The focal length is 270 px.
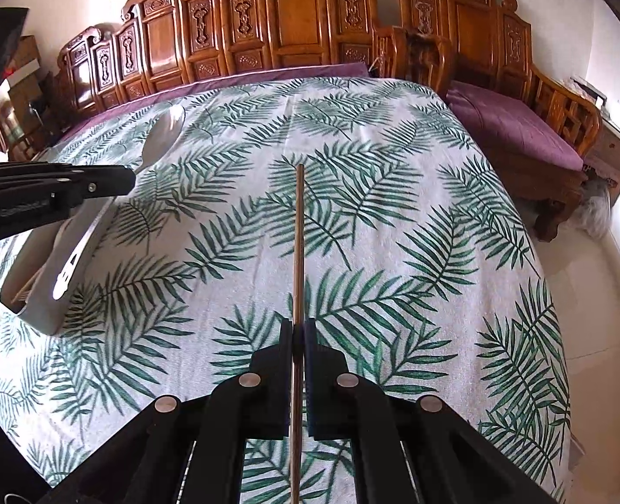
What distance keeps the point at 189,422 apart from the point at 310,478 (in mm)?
119

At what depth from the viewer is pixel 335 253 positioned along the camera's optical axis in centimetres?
23.3

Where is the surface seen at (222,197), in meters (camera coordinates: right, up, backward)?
(-0.099, 0.063, -0.290)

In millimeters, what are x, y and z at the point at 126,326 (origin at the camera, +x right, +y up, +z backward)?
(-167, -67, -198)

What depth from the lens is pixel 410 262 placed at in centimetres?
22.3

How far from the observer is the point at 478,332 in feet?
0.59

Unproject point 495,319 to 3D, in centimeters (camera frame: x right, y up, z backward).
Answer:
(15.9, -5.5, -18.3)

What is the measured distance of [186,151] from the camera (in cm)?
36.9

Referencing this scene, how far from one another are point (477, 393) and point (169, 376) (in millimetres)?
235

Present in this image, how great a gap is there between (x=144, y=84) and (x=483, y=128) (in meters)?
1.59

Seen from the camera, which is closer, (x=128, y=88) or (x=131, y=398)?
(x=131, y=398)

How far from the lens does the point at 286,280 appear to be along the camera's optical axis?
0.22 metres

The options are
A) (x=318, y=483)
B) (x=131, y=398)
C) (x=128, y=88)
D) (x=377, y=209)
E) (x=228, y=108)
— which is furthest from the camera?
(x=128, y=88)

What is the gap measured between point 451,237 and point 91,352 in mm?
368

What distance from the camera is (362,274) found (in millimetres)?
219

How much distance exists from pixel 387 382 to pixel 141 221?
0.31 metres

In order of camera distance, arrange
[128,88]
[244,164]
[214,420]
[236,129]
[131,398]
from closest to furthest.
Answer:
[214,420], [131,398], [244,164], [236,129], [128,88]

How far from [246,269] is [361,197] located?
0.457 ft

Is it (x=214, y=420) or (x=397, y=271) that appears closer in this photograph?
(x=214, y=420)

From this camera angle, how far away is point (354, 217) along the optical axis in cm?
25.8

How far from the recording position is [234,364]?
7.02 inches

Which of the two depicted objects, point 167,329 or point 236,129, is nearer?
point 167,329

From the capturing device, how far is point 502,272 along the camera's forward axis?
21.0 cm
